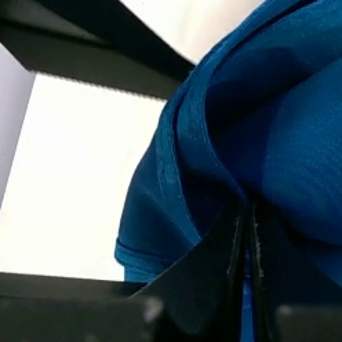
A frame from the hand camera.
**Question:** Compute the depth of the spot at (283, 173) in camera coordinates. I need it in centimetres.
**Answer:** Close to 12.0 cm.

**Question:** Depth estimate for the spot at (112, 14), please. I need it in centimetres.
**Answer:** 13.9 cm from the camera.

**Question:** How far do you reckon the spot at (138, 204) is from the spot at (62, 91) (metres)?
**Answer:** Roughly 0.301 m in a straight line.

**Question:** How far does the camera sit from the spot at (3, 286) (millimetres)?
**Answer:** The camera is 156 mm from the spot at (3, 286).

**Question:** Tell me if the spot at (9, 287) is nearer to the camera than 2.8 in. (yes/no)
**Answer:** No

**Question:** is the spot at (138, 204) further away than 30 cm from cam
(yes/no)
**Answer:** No

